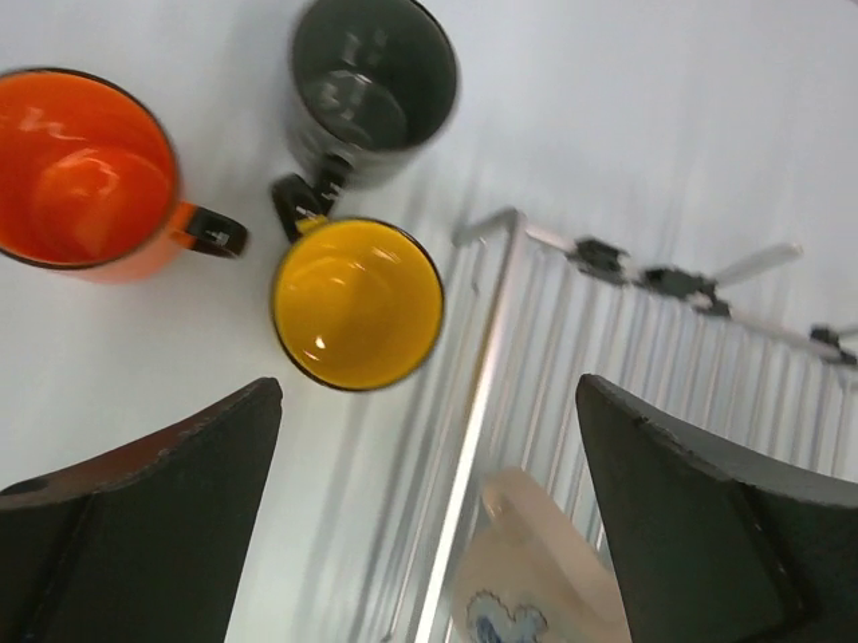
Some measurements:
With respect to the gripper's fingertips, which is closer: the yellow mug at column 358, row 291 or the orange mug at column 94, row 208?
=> the yellow mug
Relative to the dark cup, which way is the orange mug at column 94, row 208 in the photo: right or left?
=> left
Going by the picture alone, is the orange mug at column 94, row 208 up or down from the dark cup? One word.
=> down
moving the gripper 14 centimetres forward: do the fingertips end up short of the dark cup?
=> yes
